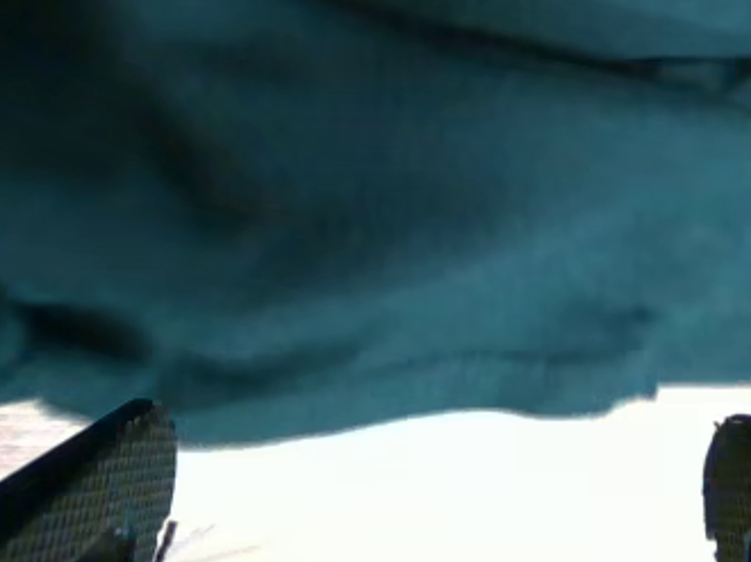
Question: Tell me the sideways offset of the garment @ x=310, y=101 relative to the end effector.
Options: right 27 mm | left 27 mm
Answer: left 27 mm

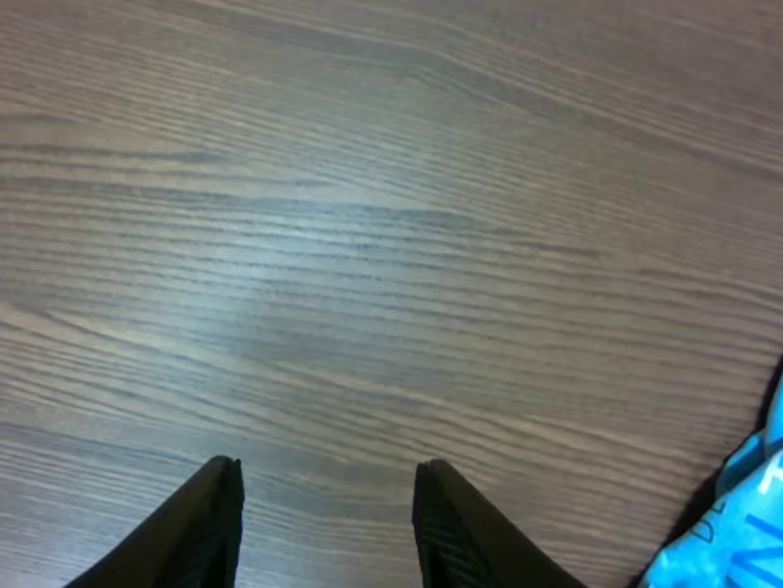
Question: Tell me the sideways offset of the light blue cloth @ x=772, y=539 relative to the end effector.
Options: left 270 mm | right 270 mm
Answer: right 270 mm

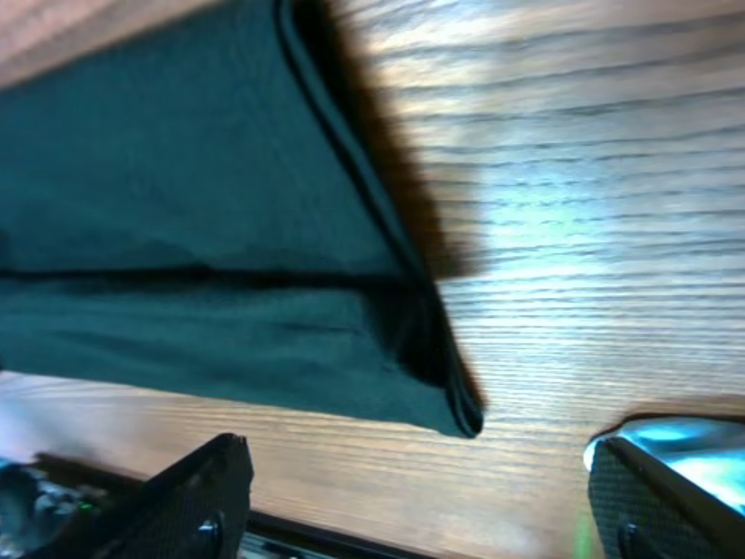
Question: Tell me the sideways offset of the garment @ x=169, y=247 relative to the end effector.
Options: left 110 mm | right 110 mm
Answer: left 110 mm

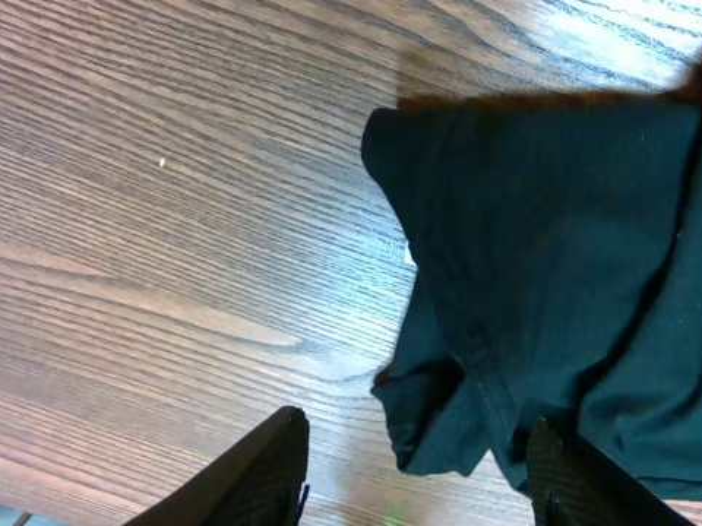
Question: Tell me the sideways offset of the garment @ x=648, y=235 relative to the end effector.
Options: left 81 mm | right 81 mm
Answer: right 81 mm

